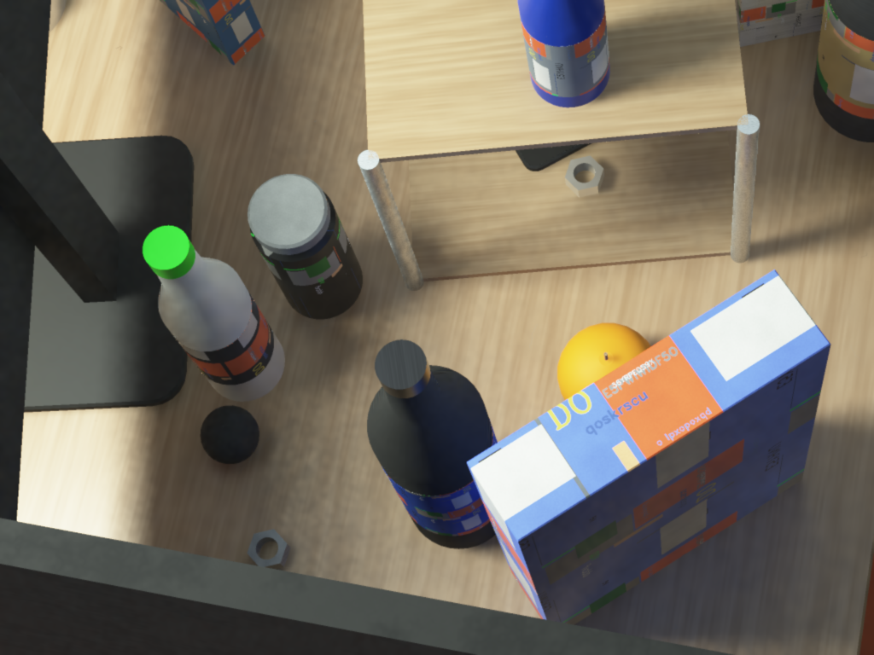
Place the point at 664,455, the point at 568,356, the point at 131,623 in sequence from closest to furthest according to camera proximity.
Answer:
the point at 131,623
the point at 664,455
the point at 568,356

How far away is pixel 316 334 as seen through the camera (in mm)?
1418

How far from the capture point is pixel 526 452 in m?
1.062

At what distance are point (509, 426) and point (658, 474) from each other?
0.956 feet

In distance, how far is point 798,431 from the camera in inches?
47.30

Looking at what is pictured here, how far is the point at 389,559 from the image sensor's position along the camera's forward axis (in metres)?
1.353

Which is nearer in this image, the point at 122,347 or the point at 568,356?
the point at 568,356

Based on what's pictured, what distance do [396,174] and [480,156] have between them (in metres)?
0.066

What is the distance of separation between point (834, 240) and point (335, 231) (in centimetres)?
37.1

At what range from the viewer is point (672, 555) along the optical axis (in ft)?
4.292

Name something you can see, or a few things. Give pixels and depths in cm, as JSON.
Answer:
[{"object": "bottle", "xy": [431, 443], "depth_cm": 115.0}, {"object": "nut", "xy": [260, 541], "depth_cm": 135.9}]

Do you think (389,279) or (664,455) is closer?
(664,455)

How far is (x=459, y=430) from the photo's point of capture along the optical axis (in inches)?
45.57

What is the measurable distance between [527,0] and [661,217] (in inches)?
13.01

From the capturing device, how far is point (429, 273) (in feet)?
4.647

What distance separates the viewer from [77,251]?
4.413ft

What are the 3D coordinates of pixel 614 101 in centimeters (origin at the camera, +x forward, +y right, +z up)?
(120.9, 11.3, 14.4)

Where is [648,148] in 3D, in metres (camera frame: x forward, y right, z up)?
(1.428, 0.159, 0.135)
